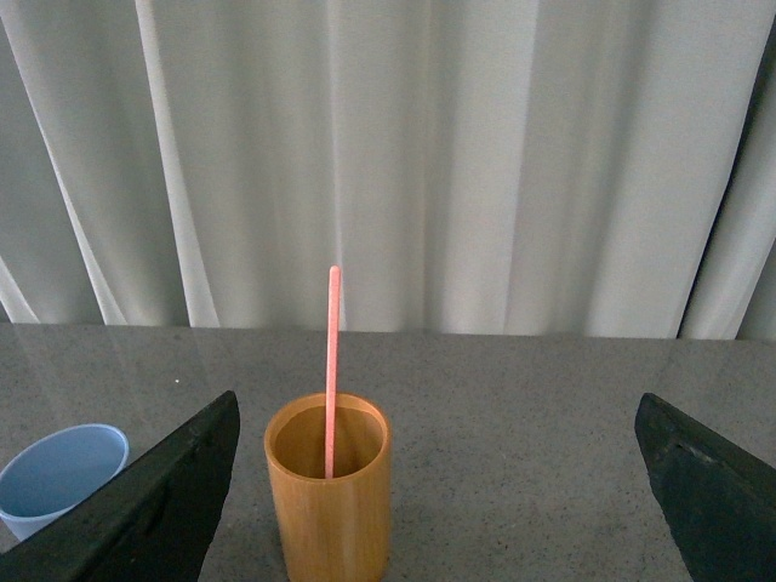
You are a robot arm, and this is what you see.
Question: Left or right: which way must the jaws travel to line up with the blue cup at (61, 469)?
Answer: left

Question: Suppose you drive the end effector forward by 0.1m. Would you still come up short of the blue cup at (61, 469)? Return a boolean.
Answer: True

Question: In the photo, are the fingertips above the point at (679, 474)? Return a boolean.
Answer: True.

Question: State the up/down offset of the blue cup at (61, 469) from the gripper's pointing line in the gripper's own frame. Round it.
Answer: 0.22m down.

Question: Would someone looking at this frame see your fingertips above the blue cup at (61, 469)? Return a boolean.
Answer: True.

